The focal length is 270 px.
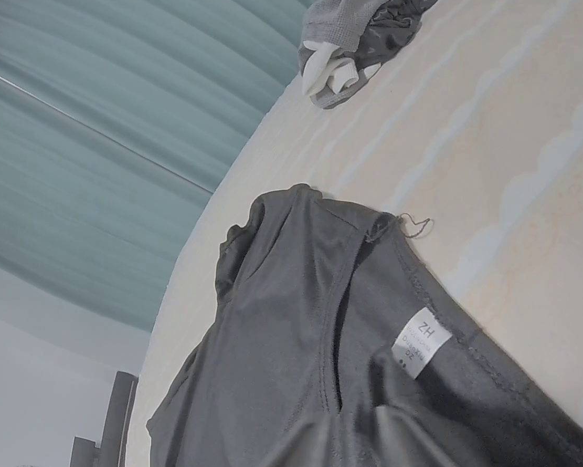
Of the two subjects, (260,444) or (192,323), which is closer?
(260,444)

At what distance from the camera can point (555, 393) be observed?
0.049m

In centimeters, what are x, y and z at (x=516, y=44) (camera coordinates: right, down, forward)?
(14.5, -14.0, 13.0)

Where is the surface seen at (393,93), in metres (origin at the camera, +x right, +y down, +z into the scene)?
(0.095, -0.141, 0.244)

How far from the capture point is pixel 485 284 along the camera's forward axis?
0.090m

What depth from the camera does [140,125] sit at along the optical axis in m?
1.455

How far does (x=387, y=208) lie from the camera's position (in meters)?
0.169

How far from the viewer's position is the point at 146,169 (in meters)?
1.610

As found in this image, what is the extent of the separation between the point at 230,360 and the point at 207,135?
1.521 metres

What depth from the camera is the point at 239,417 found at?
20.0 cm

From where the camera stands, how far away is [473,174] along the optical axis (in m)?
0.120

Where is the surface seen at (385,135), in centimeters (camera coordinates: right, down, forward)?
(7.6, -8.4, 21.6)

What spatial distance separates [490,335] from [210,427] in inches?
11.03

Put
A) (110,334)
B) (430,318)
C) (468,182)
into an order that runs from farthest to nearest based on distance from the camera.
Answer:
(110,334) → (468,182) → (430,318)

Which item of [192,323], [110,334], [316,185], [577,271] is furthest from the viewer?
[110,334]

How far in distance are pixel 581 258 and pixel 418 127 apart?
0.150 metres

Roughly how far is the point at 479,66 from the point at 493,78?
0.086ft

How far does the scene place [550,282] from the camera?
0.066m

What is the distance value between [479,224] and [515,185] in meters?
0.024

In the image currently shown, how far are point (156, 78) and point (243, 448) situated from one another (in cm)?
166.1

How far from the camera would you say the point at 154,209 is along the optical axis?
5.782 feet

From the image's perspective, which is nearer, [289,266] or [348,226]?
[348,226]
